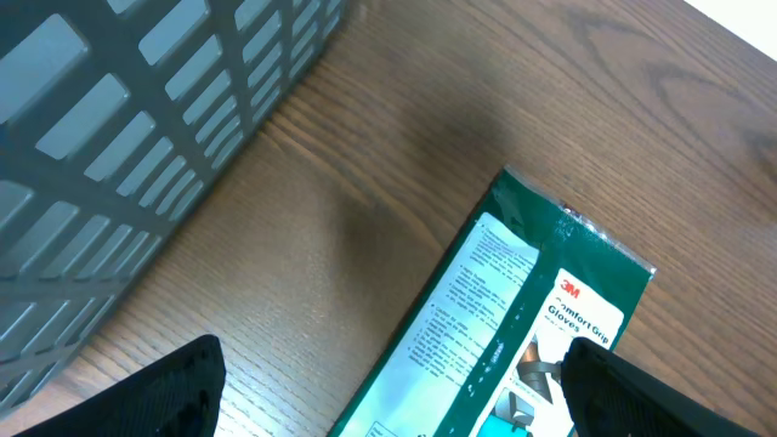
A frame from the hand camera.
Compared with the left side of the image, does the right side show less or more of the package at pixel (x=538, y=283)? -> More.
Tapping the package at pixel (x=538, y=283) on its right edge sends it which way, away from the centre or toward the centre of the image? -> Toward the centre.
Which side of the photo is the grey basket at pixel (x=147, y=80) on, left or right? -> Left.
